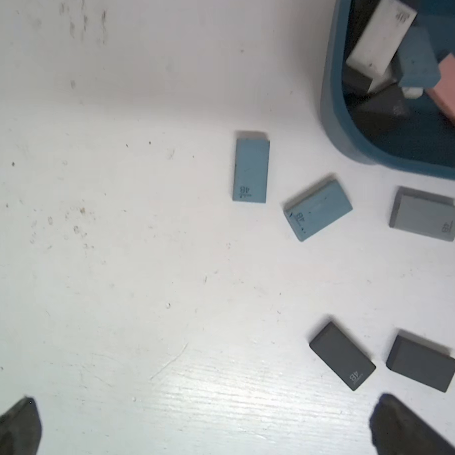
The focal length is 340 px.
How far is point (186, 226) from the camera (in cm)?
26.4
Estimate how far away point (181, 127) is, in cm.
26.1
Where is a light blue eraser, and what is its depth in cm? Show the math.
Location: (324, 206)
Opposite edges: (292, 227), (344, 193)
Apparent span = sqrt((344 - 292)^2 + (227 - 193)^2) = 62 px
True span: about 4.5 cm
Distance from the camera = focal length * true span / apparent span = 340 * 4.5 / 62 = 24.7 cm
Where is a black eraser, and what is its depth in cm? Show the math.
Location: (331, 345)
Opposite edges: (319, 332), (365, 379)
Apparent span = sqrt((365 - 319)^2 + (379 - 332)^2) = 66 px
True span: about 4.7 cm
Distance from the camera = focal length * true span / apparent span = 340 * 4.7 / 66 = 24.2 cm
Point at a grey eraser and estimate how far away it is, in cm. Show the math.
Location: (420, 216)
Opposite edges: (421, 234), (429, 199)
Apparent span = sqrt((429 - 421)^2 + (234 - 199)^2) = 36 px
True span: about 2.5 cm
Distance from the camera = focal length * true span / apparent span = 340 * 2.5 / 36 = 23.6 cm
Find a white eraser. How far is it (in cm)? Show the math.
Location: (370, 56)
Opposite edges: (364, 28), (398, 46)
Apparent span = sqrt((398 - 364)^2 + (46 - 28)^2) = 38 px
True span: about 2.5 cm
Distance from the camera = focal length * true span / apparent span = 340 * 2.5 / 38 = 22.4 cm
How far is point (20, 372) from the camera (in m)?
0.28
